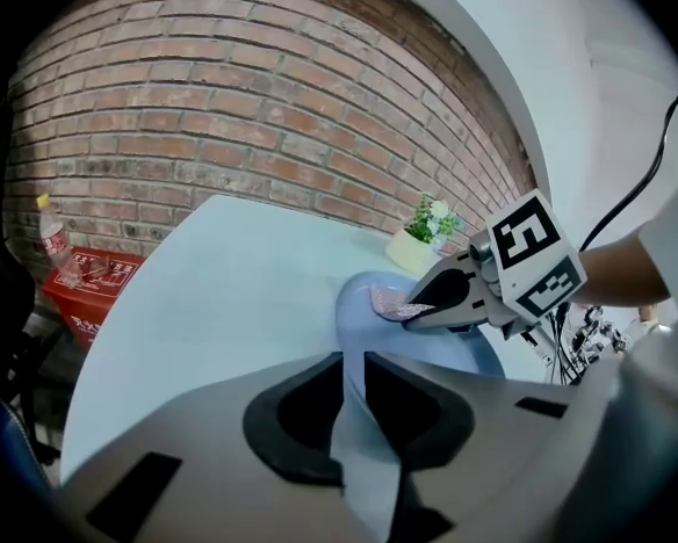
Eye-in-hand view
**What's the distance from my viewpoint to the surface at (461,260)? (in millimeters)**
Around 177mm.

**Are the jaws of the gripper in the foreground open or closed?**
Nearly closed, holding something bluish

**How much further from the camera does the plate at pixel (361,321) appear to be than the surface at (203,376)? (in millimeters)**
Just about 98mm.

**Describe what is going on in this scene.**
A hand-held gripper with black and white square markers is reaching over a pale table and touching a small pinkish item on a blue dish, while a second gripper is in the foreground. A small potted plant with white flowers sits at the back of the table, in front of a curved-looking brick wall. To the left, a plastic bottle with a yellow cap stands by a red box.

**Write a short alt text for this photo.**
Two grippers work at a blue dish on a pale table beside a brick wall.

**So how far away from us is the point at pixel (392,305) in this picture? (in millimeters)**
212mm, roughly.

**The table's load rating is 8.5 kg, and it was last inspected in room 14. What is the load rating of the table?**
8.5 kg

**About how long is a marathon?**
About 42.2 kilometres

